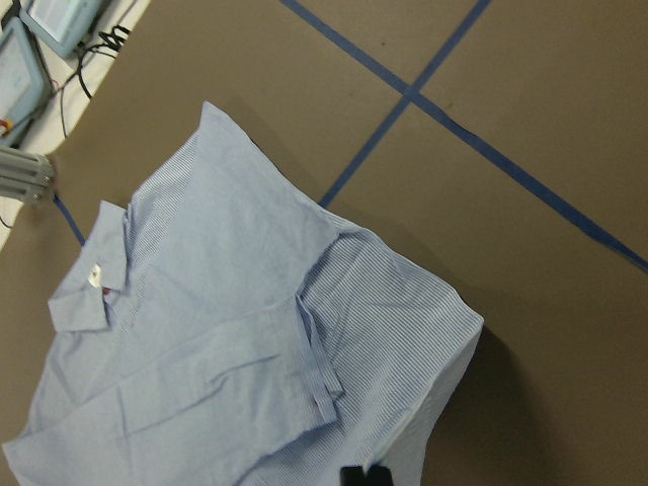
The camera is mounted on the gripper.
For the spot at <619, 372> and the spot at <156, 363>, which is farther from the camera?
(A) the spot at <156, 363>
(B) the spot at <619, 372>
A

Let me know the depth of the spot at <54, 231>.
(A) 46.4 inches
(B) 83.4 inches
(C) 25.8 inches
C

Which one is more in the foreground, the spot at <609, 224> or the spot at <105, 200>?
(A) the spot at <105, 200>
(B) the spot at <609, 224>
B

Please report the distance between the lens and the spot at <459, 262>.
(A) 21.1 inches
(B) 15.0 inches
(C) 10.6 inches
(D) 7.5 inches
B

